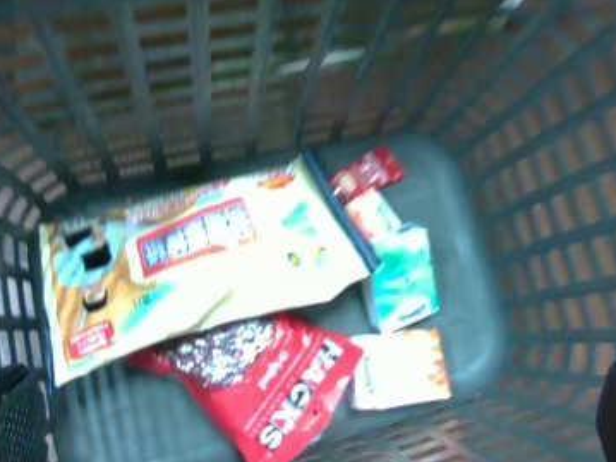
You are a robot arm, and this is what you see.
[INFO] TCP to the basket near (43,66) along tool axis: 21.1 centimeters
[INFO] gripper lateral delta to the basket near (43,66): 14.1 centimeters left
